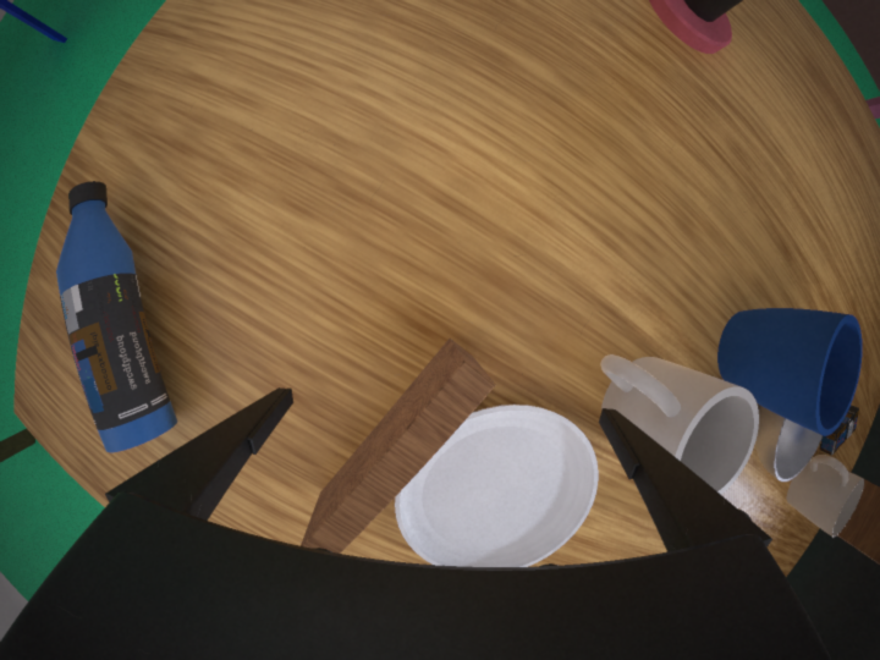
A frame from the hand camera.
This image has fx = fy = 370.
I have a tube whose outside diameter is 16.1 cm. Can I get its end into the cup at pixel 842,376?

no

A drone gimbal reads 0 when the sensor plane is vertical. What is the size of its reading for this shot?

about 81°

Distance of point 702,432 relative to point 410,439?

about 19.9 cm

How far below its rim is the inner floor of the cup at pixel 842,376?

about 10.4 cm

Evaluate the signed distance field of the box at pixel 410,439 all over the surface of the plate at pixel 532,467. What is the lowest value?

about 0.7 cm

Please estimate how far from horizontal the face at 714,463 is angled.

about 90°

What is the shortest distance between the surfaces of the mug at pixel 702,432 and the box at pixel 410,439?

about 6.7 cm

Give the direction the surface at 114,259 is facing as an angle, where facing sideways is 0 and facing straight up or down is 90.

about 14°

